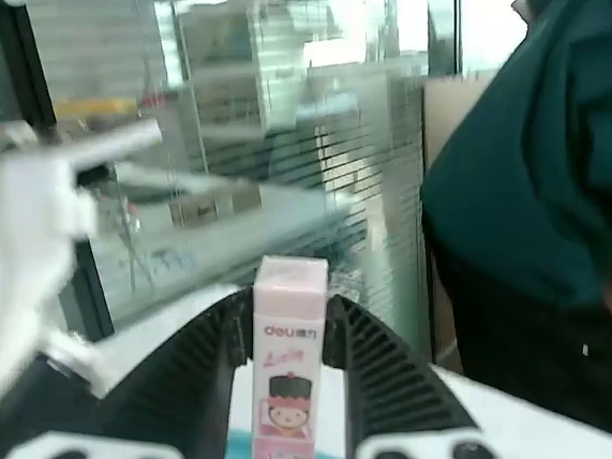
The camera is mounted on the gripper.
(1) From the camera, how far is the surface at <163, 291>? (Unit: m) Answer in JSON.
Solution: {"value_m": 0.76}
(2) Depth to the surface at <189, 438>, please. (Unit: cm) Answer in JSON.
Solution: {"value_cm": 8}
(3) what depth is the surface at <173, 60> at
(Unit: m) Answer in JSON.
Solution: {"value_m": 0.71}
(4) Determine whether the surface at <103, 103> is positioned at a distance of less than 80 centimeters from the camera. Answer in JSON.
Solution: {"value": true}
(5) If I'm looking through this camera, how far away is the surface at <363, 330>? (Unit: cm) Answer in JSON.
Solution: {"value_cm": 11}
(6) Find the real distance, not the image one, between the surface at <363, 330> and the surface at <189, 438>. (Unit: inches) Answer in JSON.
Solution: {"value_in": 2}
